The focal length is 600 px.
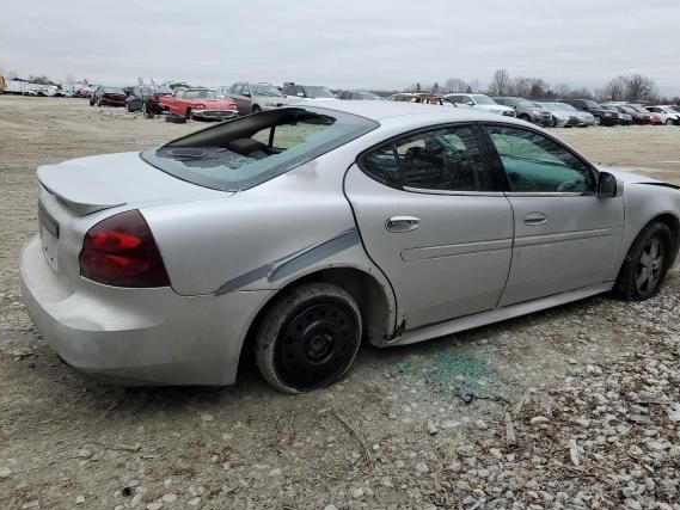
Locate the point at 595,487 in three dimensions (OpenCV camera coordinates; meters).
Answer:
(1.03, 0.94, 2.41)

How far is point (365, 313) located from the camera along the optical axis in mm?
3189

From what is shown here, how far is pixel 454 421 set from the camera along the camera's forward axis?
2.82 m

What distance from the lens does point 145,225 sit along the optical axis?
2404mm

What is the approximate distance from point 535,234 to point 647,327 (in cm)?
113

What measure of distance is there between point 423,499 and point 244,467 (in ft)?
2.38

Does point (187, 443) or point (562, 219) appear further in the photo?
point (562, 219)

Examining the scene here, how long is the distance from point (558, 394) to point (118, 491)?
212 centimetres

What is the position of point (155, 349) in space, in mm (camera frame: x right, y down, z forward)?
(-755, 387, 2487)

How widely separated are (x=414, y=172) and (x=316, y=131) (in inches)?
22.6

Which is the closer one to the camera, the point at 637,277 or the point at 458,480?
the point at 458,480

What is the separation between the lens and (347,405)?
2.92m

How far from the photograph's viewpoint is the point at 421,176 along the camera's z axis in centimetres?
318

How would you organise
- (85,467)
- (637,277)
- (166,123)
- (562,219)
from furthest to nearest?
(166,123) → (637,277) → (562,219) → (85,467)

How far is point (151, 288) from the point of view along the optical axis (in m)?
2.42

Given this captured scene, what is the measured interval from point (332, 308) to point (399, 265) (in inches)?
15.9

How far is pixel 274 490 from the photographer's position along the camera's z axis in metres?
2.34

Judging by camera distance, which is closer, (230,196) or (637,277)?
(230,196)

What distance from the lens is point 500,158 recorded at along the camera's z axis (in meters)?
3.49

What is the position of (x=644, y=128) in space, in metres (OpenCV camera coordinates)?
(17.28, -7.19, 33.60)

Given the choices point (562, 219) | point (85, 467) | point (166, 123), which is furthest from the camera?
point (166, 123)

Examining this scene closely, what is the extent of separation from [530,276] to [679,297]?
66.7 inches

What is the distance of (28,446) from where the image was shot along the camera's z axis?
2.52 metres
